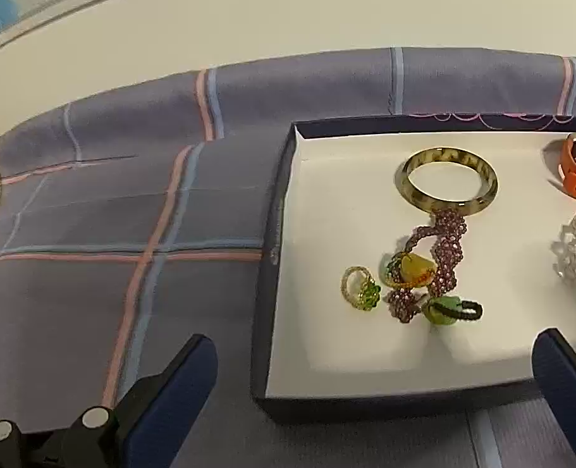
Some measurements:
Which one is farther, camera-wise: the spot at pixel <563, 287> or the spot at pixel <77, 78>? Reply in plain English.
Depth comparison of the spot at pixel <563, 287> and the spot at pixel <77, 78>: the farther is the spot at pixel <77, 78>.
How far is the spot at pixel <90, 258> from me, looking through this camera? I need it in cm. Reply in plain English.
Looking through the camera, the spot at pixel <90, 258> is about 23.8 cm away.
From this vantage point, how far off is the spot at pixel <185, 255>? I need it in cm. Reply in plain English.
The z-distance from the camera to the spot at pixel <185, 255> is 22.6 cm.
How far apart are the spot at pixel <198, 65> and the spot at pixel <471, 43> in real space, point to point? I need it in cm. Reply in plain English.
In the real scene, the spot at pixel <198, 65> and the spot at pixel <471, 43> are separated by 25.2 cm, point to point.
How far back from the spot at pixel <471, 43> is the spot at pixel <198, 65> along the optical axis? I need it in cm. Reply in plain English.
The camera's distance to the spot at pixel <198, 65> is greater than its distance to the spot at pixel <471, 43> by 4.7 cm.
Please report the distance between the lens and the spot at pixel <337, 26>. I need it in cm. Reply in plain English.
The spot at pixel <337, 26> is at a depth of 30.0 cm.
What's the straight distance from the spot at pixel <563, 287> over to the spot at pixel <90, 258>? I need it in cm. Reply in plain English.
Between the spot at pixel <563, 287> and the spot at pixel <90, 258>, the distance is 28.6 cm.
